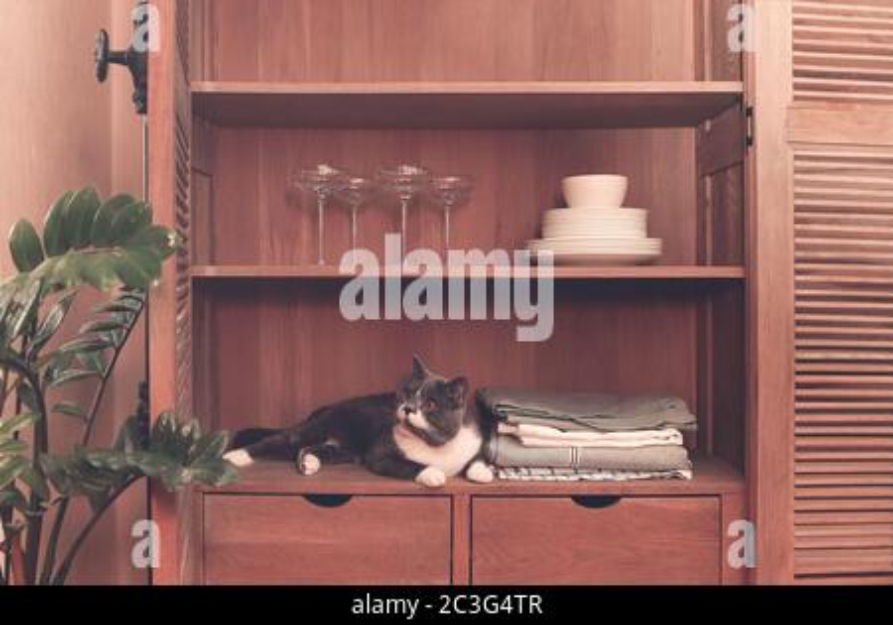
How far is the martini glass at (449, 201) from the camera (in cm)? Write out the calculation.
Endpoints: (470, 176), (444, 250)
Real span: about 16.2 cm
Span in the image = sqrt((470 - 444)^2 + (250 - 176)^2) = 78 px
Focal length: about 1040 px
Depth = focal length * real span / span in the image = 1040 * 16.2 / 78 = 216.0 cm
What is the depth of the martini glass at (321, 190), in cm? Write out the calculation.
Endpoints: (339, 169), (317, 263)
Real span: about 19.5 cm
Span in the image = sqrt((339 - 317)^2 + (263 - 169)^2) = 97 px
Depth = focal length * real span / span in the image = 1040 * 19.5 / 97 = 209.1 cm
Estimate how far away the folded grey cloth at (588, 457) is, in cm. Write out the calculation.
Endpoints: (485, 450), (691, 463)
Real span: about 38.1 cm
Span in the image = sqrt((691 - 485)^2 + (463 - 450)^2) = 206 px
Depth = focal length * real span / span in the image = 1040 * 38.1 / 206 = 192.3 cm
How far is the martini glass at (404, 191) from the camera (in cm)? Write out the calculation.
Endpoints: (379, 171), (406, 250)
Real span: about 16.9 cm
Span in the image = sqrt((406 - 379)^2 + (250 - 171)^2) = 83 px
Depth = focal length * real span / span in the image = 1040 * 16.9 / 83 = 211.8 cm
